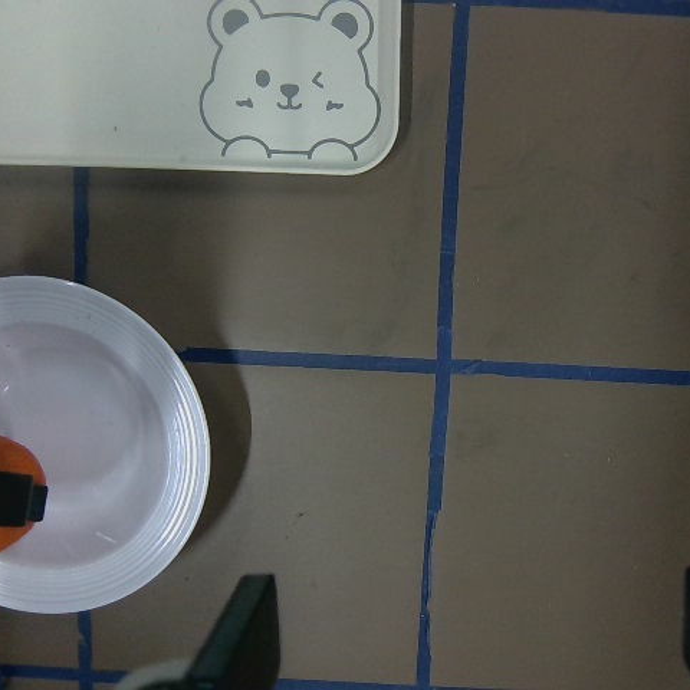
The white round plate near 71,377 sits 378 mm from the gripper's fingertips.
